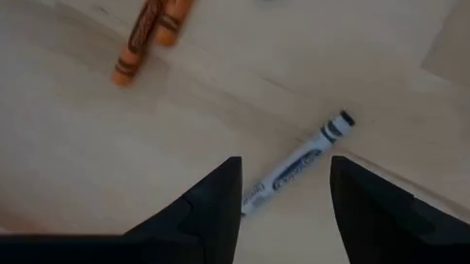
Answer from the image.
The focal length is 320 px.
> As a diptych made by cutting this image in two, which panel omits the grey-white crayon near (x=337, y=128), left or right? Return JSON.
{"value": "left"}
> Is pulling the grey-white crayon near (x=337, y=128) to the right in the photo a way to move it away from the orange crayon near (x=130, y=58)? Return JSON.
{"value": "yes"}
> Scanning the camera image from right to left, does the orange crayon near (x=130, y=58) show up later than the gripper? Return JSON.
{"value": "yes"}
